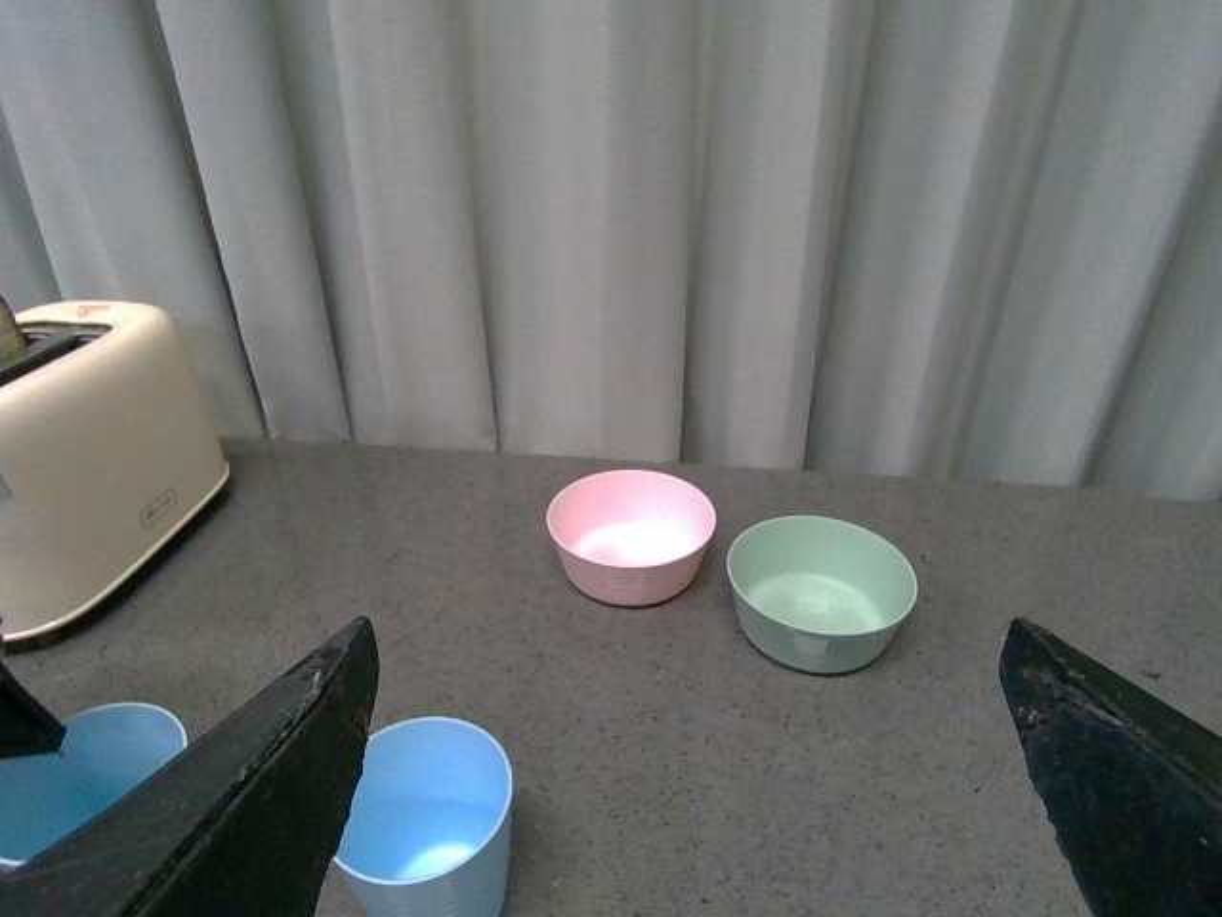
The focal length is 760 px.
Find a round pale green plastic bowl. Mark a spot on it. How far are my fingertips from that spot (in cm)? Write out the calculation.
Where the fingertips would meet: pixel (672, 638), depth ≈ 10.0 cm
Round pale green plastic bowl: pixel (825, 591), depth ≈ 52.7 cm
Forward = object depth - fingertip depth = 52.7 - 10.0 = 42.7 cm
Right of the fingertips ≈ 14.0 cm
Down from the fingertips ≈ 6.3 cm
Distance = √(forward² + right² + down²) = √(42.7² + 14.0² + 6.3²) = 45.4 cm
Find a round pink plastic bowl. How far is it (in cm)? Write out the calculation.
Location: (631, 530)
Edge pixels: (552, 537), (709, 537)
Size in pixels = 709 - 552 = 157 px
Actual size ≈ 11.2 cm
Distance = focal length × actual size / size in pixels = 760 × 11.2 / 157 = 54.2 cm
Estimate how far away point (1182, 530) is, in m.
0.60
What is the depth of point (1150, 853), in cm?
7.5
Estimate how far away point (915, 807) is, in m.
0.39
